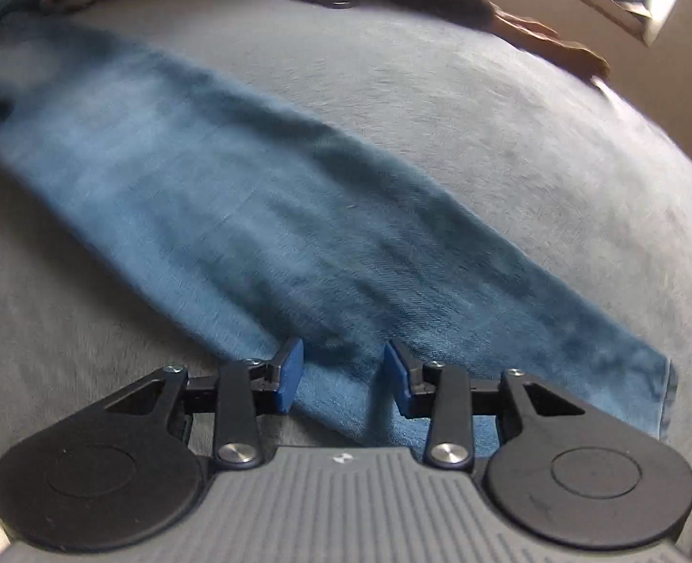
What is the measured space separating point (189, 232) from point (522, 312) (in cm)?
17.6

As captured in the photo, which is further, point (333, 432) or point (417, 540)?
point (333, 432)

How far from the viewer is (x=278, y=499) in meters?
0.05

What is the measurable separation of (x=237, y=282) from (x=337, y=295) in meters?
0.05

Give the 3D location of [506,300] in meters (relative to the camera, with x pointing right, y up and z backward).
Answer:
(0.084, -0.010, -0.174)

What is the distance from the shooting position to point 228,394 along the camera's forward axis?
0.08 m

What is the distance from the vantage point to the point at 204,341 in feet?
0.48

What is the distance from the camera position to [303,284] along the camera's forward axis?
160 mm

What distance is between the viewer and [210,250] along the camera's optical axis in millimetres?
161

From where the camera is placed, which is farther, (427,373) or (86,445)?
(427,373)

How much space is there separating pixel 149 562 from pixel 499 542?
5.0cm

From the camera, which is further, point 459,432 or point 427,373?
point 427,373

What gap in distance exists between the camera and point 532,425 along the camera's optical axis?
0.07 meters

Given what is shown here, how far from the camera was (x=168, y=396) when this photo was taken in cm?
7.8

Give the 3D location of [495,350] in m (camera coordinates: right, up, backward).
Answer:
(0.073, -0.034, -0.162)

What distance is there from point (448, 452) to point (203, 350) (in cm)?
12.4

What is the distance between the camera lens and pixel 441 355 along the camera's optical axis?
0.16 m
